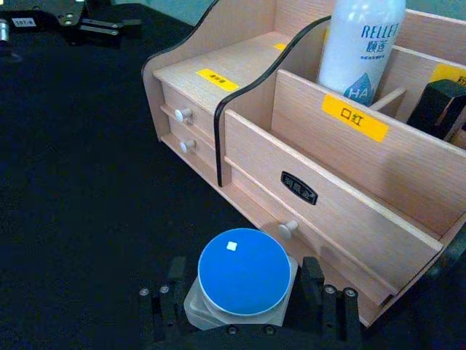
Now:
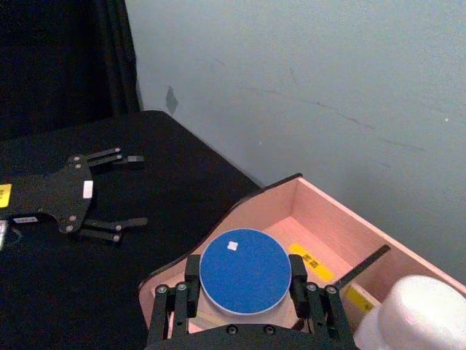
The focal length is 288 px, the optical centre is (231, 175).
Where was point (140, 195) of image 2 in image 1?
[129, 60]
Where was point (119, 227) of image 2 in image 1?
[115, 26]
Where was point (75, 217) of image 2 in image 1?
[72, 15]
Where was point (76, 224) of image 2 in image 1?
[74, 20]
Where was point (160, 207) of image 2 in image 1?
hidden
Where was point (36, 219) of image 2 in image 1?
[33, 23]
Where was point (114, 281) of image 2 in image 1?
[116, 113]
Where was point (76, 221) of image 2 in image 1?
[73, 18]
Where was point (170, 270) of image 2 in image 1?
[168, 53]
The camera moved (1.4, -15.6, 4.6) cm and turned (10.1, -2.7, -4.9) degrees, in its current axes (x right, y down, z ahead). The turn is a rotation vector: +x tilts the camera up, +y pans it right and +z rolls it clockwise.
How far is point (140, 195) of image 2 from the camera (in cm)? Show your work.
In image 1: (129, 60)
Lens distortion: small
With the camera's turn undone = (129, 60) rotated by (-10.1, 2.7, 4.9) degrees = (156, 110)
Shift in y = 110 - 195 = -85 px
Pixels from centre = 110 - 175 = -65 px
Depth = (focal length * move down - pixels from centre * move ahead) / shift = (288 * (-15.6) - (-65) * 4.6) / (-85) = (-4492.8 - (-299)) / (-85) = -4193.8 / (-85) = 49.3 cm
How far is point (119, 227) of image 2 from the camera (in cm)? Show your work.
In image 1: (115, 26)
Lens distortion: small
With the camera's turn undone = (115, 26) rotated by (-10.1, 2.7, 4.9) degrees = (148, 80)
Shift in y = 80 - 227 = -147 px
Pixels from centre = 80 - 175 = -95 px
Depth = (focal length * move down - pixels from centre * move ahead) / shift = (288 * (-15.6) - (-95) * 4.6) / (-147) = (-4492.8 - (-437)) / (-147) = -4055.8 / (-147) = 27.6 cm
